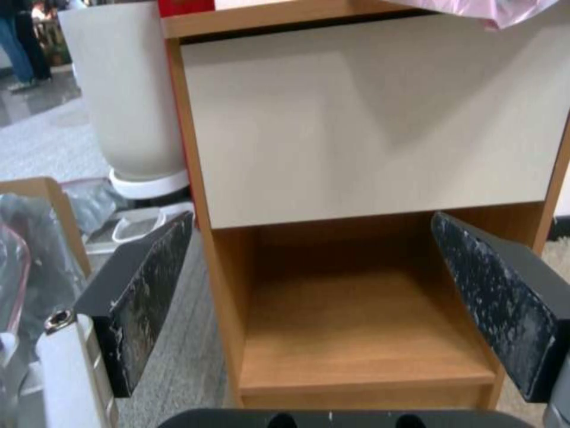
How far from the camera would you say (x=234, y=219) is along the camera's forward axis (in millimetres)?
323

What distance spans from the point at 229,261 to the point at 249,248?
0.487 feet

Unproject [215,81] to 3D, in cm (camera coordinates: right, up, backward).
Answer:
(-6.5, 9.1, -26.8)

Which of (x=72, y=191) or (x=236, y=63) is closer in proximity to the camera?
(x=236, y=63)

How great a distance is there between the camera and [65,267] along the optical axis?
62.3cm

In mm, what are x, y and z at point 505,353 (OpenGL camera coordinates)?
(65, -31, -85)

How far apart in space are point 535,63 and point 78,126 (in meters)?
2.603

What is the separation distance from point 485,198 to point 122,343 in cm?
34.4

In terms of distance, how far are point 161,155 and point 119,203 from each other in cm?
19.8

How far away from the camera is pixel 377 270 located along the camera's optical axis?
1.936 feet

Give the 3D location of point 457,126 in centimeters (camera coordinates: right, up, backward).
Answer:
(16.5, 6.2, -27.7)

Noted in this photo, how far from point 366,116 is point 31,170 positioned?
6.126 ft

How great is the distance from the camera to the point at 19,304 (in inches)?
20.36

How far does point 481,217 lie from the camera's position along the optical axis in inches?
16.99

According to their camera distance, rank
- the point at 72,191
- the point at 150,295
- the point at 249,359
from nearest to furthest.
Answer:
the point at 150,295 → the point at 249,359 → the point at 72,191

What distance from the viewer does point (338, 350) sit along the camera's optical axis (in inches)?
18.16

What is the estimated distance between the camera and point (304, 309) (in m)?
0.529

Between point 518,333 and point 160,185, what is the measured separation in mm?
1016

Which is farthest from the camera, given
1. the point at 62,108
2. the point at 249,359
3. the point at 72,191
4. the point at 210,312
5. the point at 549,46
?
the point at 62,108

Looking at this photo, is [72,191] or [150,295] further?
[72,191]

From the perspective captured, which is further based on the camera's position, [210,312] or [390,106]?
[210,312]

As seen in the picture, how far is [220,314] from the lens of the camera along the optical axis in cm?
37.1

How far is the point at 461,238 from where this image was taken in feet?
0.344
